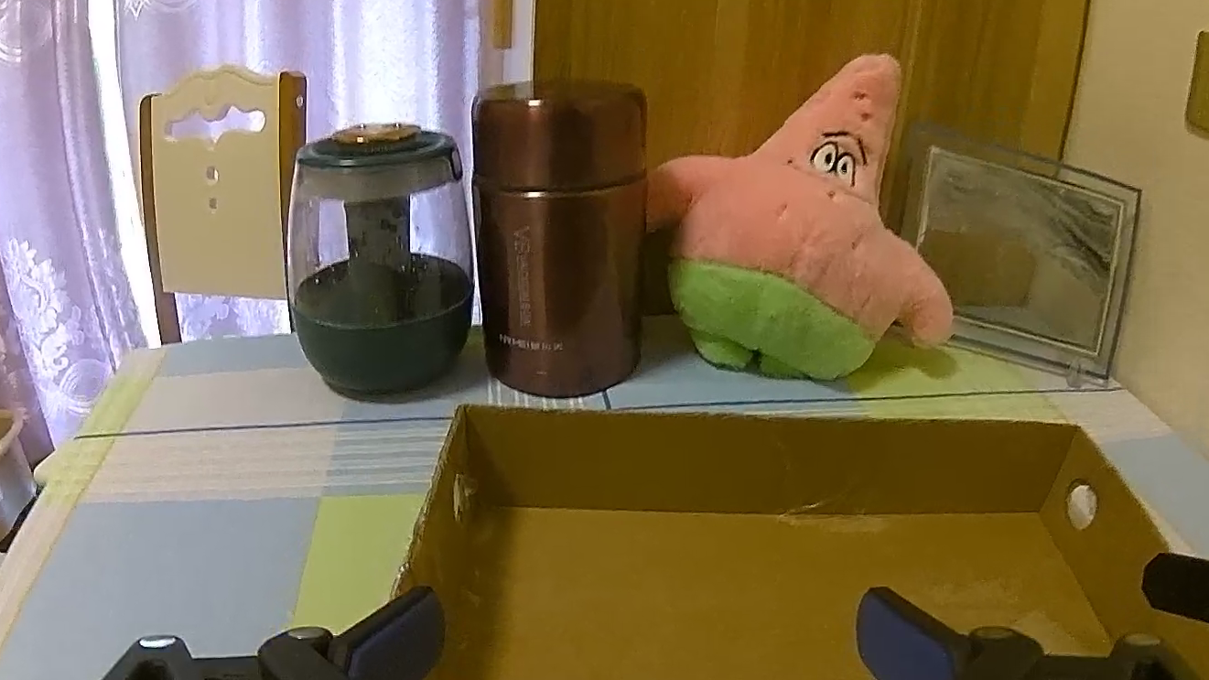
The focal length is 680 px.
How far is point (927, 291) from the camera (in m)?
0.45
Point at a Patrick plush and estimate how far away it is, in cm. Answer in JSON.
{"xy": [790, 275], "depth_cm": 41.0}
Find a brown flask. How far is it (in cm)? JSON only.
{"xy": [556, 150], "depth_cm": 36.4}
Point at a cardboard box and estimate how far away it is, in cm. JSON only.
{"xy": [683, 564], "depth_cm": 32.1}
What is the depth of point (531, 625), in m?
0.28
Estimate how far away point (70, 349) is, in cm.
114.1
